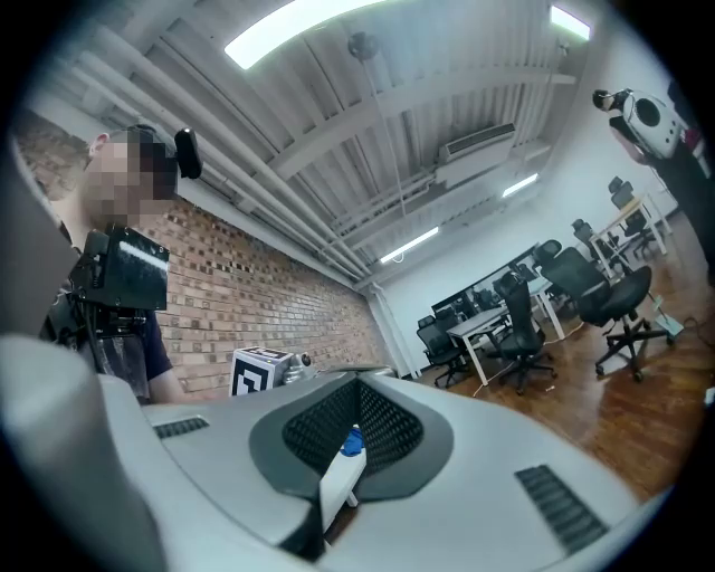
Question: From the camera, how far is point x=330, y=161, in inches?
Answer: 65 inches

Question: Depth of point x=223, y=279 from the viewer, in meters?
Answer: 0.94 meters

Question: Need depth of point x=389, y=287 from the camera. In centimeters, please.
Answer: 418 centimeters

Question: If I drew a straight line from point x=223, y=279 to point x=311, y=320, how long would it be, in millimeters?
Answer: 938 millimeters

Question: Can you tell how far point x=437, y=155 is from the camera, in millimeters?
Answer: 1958 millimeters

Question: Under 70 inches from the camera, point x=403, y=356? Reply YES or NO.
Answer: NO

